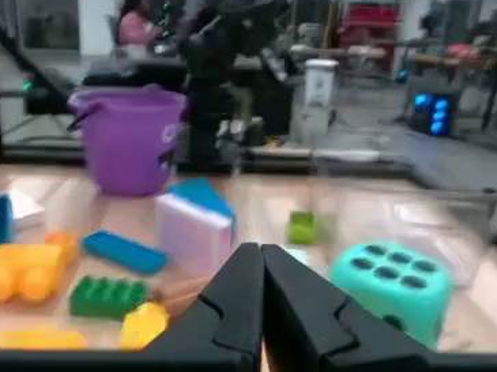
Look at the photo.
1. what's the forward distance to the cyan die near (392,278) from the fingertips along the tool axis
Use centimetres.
18.5
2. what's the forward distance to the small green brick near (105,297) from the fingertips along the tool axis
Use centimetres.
22.4
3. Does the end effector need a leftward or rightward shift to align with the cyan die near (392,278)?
right
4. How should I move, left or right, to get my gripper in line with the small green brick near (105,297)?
left
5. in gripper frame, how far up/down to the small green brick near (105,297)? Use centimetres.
16.5 down
